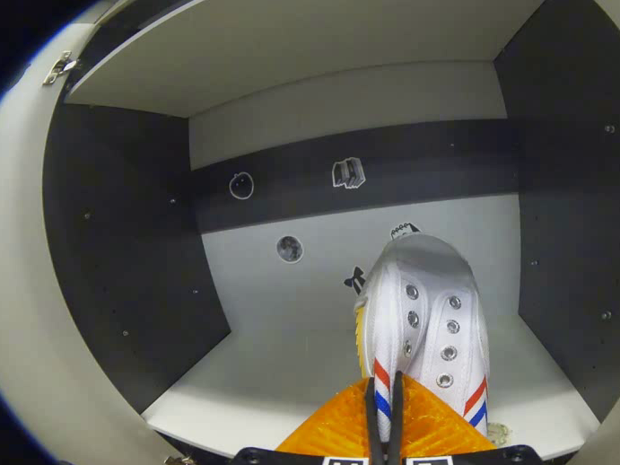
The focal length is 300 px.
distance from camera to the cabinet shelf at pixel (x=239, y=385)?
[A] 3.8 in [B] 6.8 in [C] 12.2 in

C

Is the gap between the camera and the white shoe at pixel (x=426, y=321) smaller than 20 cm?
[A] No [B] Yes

B

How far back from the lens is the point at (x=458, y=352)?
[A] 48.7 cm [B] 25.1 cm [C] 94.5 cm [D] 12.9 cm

D

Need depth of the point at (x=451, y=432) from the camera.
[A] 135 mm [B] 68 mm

B

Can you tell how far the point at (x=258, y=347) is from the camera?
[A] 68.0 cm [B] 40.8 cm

B

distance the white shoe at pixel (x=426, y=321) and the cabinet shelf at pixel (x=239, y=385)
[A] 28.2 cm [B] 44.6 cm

A

